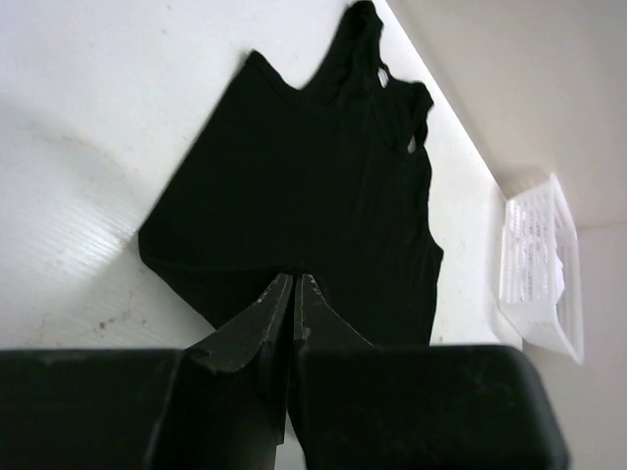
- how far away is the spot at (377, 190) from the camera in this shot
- about 482 mm
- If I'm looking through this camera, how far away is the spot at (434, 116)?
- about 650 mm
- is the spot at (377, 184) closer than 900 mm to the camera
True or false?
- true
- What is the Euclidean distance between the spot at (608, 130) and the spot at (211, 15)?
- about 722 mm
